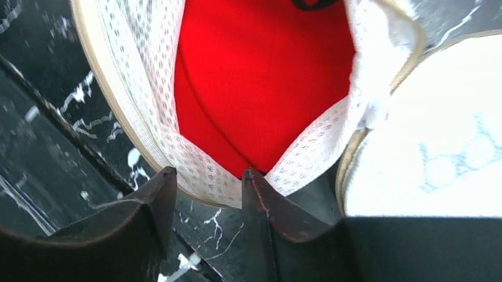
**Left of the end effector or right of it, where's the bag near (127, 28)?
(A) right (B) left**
B

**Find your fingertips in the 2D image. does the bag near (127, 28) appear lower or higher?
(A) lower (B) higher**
B

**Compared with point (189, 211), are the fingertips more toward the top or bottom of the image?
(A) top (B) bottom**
A

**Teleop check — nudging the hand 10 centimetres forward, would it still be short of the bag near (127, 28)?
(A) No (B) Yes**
A

